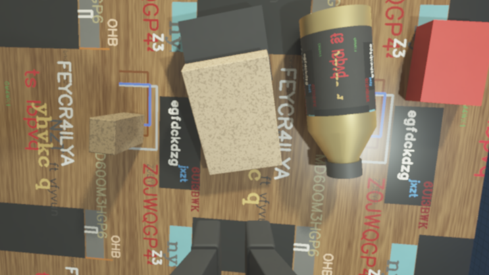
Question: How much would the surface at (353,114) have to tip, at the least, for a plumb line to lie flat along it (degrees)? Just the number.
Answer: 84

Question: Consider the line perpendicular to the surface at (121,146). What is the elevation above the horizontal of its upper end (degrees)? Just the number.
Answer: 0

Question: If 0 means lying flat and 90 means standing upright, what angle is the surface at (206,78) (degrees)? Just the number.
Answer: 22

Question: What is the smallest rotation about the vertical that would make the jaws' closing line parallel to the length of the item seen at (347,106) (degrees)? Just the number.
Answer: 84

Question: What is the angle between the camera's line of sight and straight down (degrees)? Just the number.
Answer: 9

